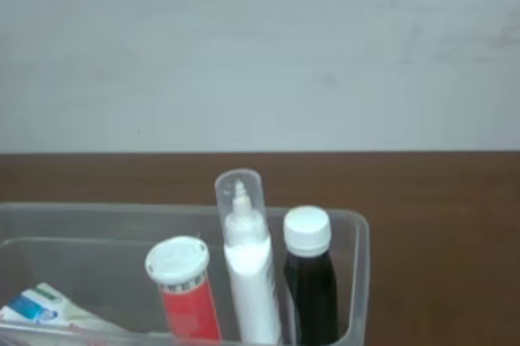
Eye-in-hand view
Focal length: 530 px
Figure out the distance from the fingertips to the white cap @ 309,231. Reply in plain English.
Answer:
The white cap @ 309,231 sits 243 mm from the gripper's fingertips.
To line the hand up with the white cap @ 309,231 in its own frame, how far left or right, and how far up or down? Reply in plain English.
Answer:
Aligning the claw with the white cap @ 309,231 in the gripper's own frame takes 44 mm right and 124 mm down.
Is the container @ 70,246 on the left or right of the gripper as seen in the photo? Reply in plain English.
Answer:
Compared with the jaws, the container @ 70,246 is off to the left.
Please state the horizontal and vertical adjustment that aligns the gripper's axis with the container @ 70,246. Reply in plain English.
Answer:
The in-plane displacement from the gripper axis to the container @ 70,246 amounts to 144 mm left and 204 mm down.
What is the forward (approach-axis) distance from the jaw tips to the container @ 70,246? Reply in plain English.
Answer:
In the pointing direction, the distance still to close between the jaws and the container @ 70,246 is 295 mm.
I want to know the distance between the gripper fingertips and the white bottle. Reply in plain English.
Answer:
Right now, the white bottle is 248 mm from the gripper tips.
